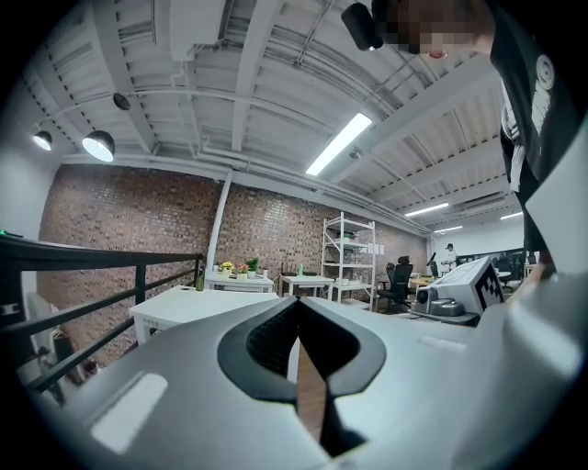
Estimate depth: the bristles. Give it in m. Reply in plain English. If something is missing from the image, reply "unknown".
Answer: unknown
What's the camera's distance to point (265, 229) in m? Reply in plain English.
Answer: The camera is separated from point (265, 229) by 2.34m.
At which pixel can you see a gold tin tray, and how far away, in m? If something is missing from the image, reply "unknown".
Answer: unknown
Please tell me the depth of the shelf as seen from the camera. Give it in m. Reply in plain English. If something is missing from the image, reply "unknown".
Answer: The camera sees the shelf at a depth of 2.87m.
